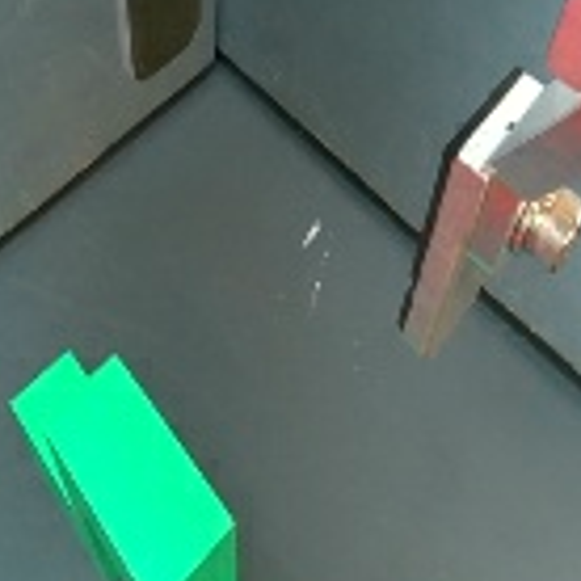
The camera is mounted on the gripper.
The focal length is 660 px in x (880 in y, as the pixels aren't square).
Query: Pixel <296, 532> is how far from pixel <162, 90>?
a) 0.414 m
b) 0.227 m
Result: b
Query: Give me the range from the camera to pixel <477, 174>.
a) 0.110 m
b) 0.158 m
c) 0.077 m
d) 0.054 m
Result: a
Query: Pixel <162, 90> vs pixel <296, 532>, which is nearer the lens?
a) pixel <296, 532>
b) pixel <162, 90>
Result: a
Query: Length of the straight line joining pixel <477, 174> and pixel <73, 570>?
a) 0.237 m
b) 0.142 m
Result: a
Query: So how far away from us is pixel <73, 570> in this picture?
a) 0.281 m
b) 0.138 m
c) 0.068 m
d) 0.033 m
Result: a
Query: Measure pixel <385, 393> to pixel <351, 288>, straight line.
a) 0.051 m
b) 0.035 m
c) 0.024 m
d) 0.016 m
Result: a
